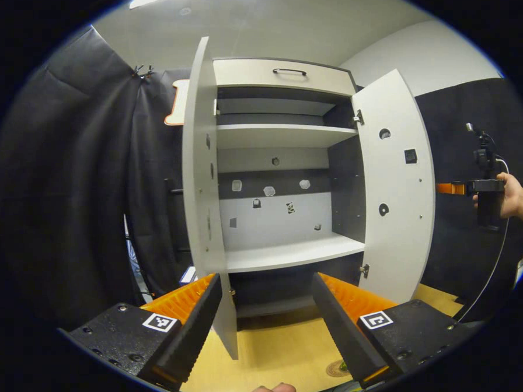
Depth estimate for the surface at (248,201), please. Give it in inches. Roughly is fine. The depth is 29in.
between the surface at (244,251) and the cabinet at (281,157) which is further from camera Probably the cabinet at (281,157).
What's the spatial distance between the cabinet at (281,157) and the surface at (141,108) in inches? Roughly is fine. Straight line: 30in.
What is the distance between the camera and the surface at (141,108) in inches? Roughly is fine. It's 28in away.
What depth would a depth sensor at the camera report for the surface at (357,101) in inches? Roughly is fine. Around 19in.
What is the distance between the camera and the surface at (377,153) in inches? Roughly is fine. Close to 18in.
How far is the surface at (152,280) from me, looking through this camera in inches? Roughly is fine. Roughly 28in.
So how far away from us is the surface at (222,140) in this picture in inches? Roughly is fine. Maybe 24in.
